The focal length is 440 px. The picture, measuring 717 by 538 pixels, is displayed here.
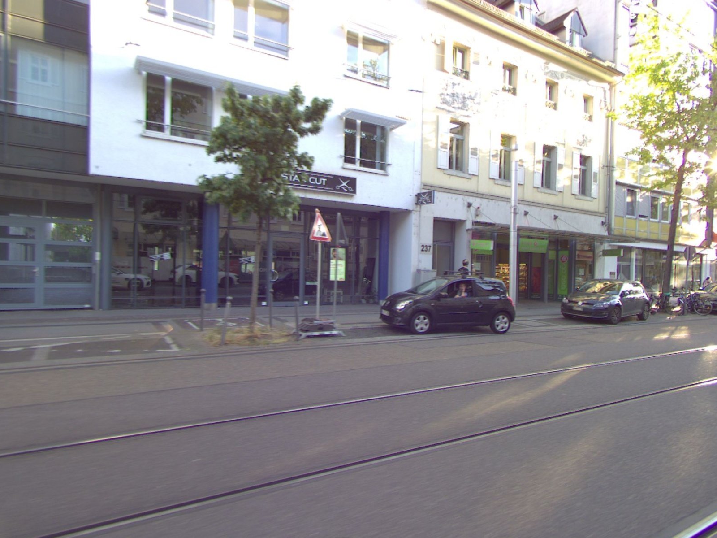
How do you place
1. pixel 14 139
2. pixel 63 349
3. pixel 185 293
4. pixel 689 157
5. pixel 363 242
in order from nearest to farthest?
pixel 63 349, pixel 14 139, pixel 185 293, pixel 363 242, pixel 689 157

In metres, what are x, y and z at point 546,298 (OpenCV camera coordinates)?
(9.26, 1.39, 22.00)

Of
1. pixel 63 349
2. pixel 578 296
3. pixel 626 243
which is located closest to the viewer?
pixel 63 349

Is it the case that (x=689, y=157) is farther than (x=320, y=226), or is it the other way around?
(x=689, y=157)

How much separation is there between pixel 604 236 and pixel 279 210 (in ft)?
69.8

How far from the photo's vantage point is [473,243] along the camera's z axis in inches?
712

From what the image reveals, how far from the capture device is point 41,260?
12013 mm

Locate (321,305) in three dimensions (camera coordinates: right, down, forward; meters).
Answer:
(-1.28, 1.23, 15.20)

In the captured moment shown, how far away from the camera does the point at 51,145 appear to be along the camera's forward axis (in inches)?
437

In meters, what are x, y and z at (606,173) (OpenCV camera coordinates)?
(13.35, -4.95, 24.24)

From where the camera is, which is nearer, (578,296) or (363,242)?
(578,296)

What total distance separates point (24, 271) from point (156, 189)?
412cm

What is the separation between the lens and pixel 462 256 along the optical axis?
18493 mm

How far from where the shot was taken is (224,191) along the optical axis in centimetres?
878

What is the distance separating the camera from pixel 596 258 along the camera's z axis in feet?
78.5

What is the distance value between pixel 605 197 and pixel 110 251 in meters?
23.8

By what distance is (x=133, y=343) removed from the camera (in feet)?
27.1

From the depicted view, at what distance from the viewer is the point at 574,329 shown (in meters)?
12.1

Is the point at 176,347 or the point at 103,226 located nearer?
the point at 176,347

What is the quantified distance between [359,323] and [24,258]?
9.35 meters

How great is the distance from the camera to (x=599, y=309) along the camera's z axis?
50.1 feet

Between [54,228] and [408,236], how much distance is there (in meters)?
11.5

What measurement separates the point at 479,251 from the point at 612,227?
31.8 feet
